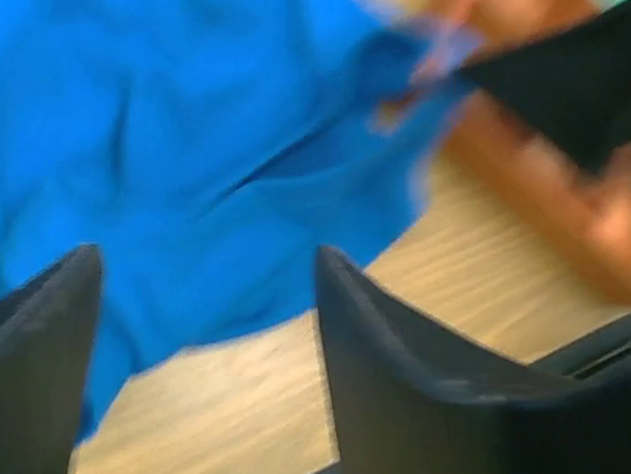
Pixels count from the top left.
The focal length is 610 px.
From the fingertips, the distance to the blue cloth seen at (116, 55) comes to 0.217 meters.
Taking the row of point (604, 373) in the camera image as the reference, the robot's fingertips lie above it.
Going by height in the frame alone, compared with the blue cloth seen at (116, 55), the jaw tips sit lower.
